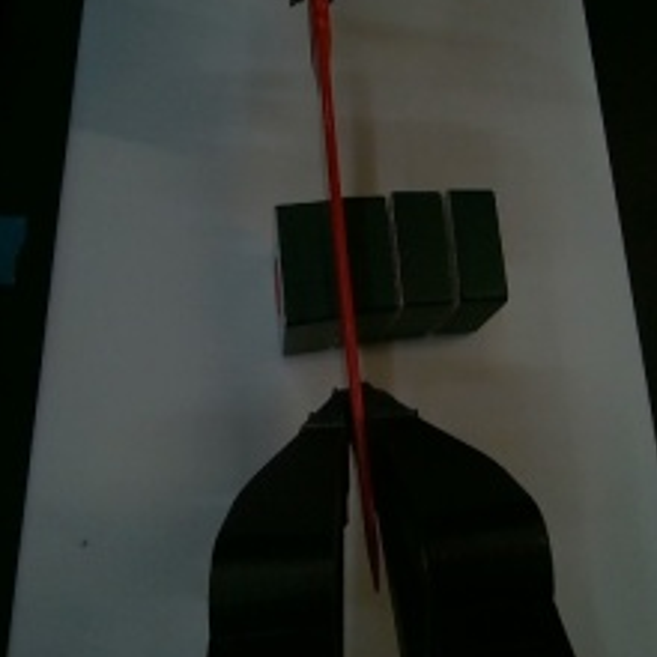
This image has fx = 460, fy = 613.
The point at (129,252) — depth?
roughly 19.7 centimeters
What's the additional depth of the point at (216,464) compared with the point at (252,500)?
roughly 10.0 centimeters
Which of the point seen at (413,264) and the point at (237,321) is the camera farther from?
the point at (237,321)
Depth to the point at (616,141), please.
roughly 23.4 centimeters
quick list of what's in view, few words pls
black gripper jaws, thin red strip, dark green blocks, white surface, bit of blue at left edge
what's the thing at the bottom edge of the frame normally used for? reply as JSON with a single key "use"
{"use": "gripping and holding objects"}
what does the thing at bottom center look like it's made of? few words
black plastic, by the look of it
